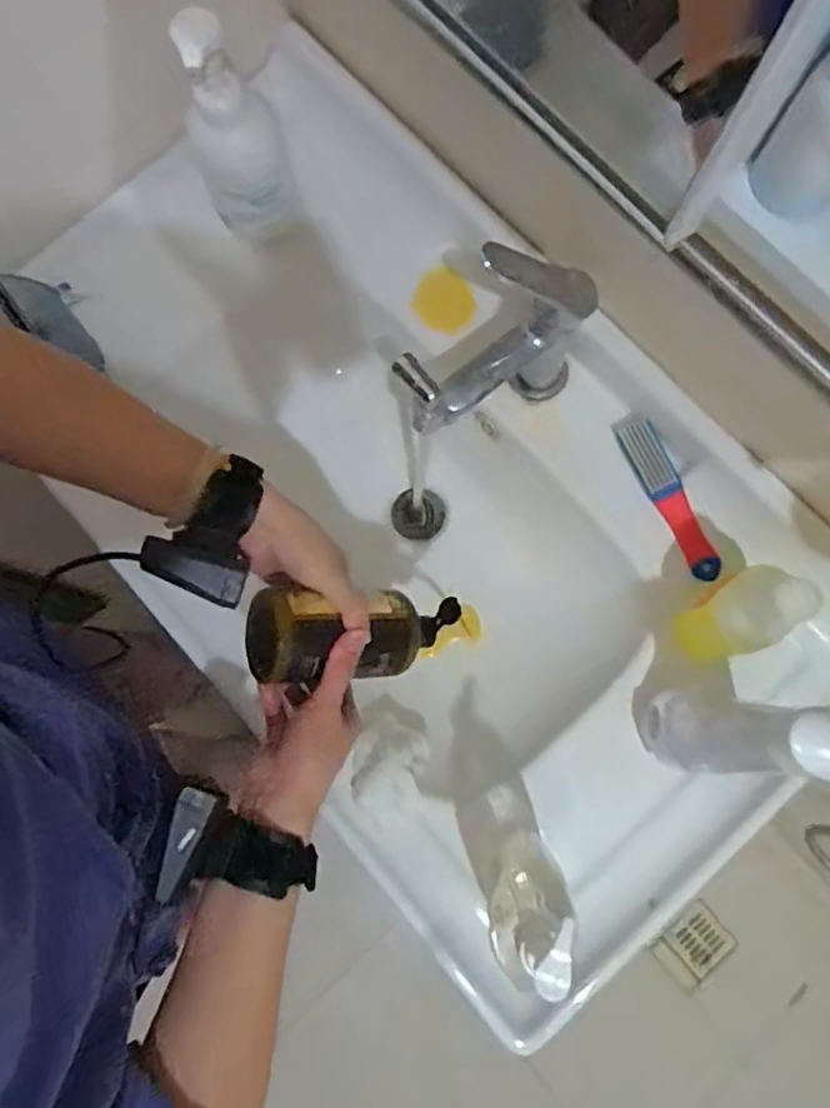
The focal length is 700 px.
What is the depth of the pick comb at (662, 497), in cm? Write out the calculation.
Endpoints: (625, 417), (717, 579)
Physical size: about 16.5 cm
Size in the image = sqrt((717 - 625)^2 + (579 - 417)^2) = 186 px
Depth = focal length * physical size / size in the image = 700 * 16.5 / 186 = 62.1 cm
